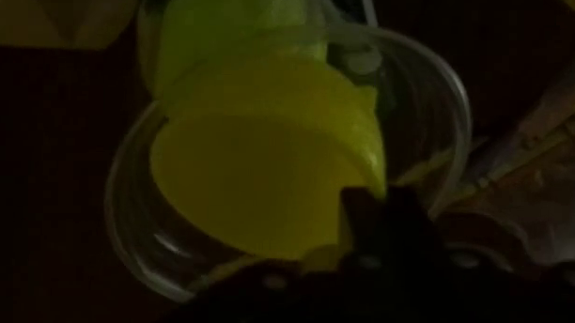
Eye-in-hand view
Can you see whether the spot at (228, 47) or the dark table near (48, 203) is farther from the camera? The dark table near (48, 203)
